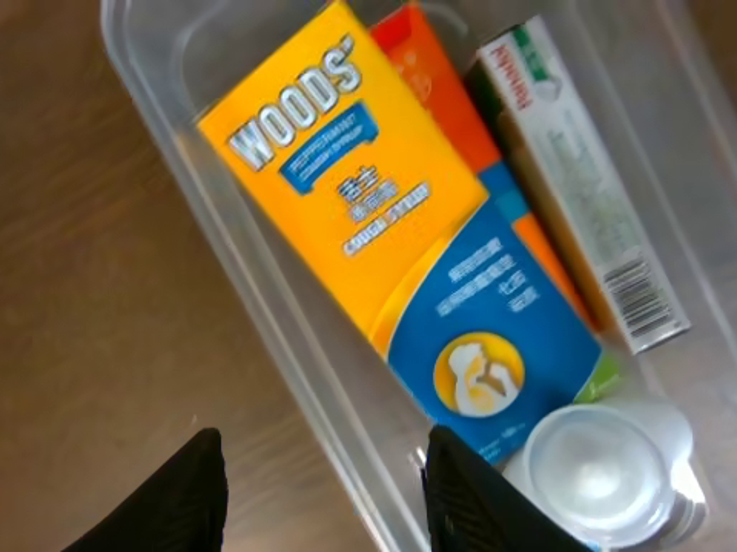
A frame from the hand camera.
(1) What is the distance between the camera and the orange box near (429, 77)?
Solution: 18.2 cm.
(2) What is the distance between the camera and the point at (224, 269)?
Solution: 23.8 cm.
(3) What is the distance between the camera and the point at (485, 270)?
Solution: 15.3 cm.
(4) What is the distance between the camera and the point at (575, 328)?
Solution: 15.6 cm.
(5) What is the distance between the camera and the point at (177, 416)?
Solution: 24.8 cm.
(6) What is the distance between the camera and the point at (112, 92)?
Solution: 22.8 cm.
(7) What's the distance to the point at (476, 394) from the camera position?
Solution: 15.9 cm.
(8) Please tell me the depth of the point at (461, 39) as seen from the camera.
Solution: 22.1 cm.
